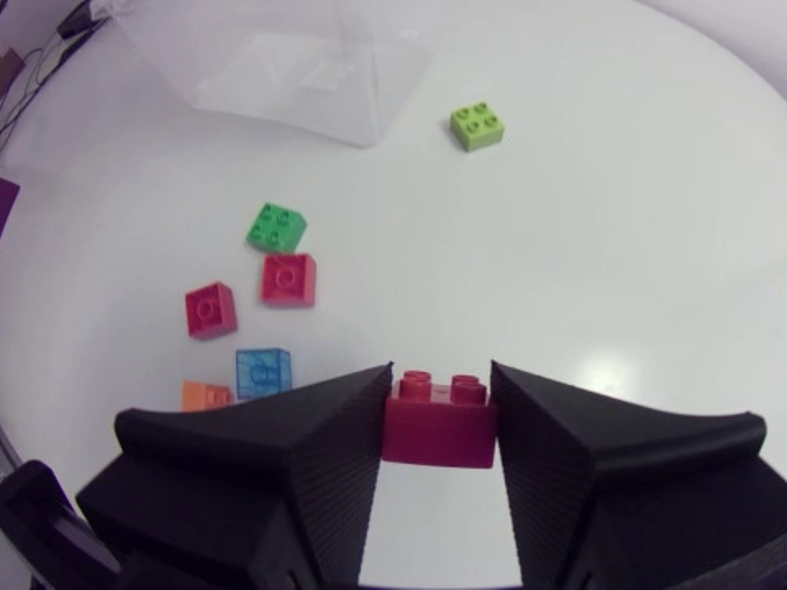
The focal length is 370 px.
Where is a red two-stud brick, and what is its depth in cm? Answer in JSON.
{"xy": [207, 302], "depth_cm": 21.6}
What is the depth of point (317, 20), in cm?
15.7
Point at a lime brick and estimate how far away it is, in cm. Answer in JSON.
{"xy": [477, 125], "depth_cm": 26.7}
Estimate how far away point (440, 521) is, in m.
0.198
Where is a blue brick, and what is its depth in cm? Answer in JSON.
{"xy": [261, 369], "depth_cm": 20.5}
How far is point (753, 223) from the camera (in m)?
0.280
